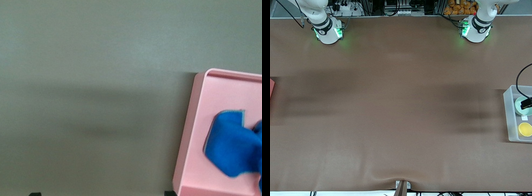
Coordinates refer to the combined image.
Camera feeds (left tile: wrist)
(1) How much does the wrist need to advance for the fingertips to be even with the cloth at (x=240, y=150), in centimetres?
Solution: Approximately 32.1 centimetres.
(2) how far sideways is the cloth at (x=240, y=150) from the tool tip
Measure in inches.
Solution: 12.0 inches right, roughly.
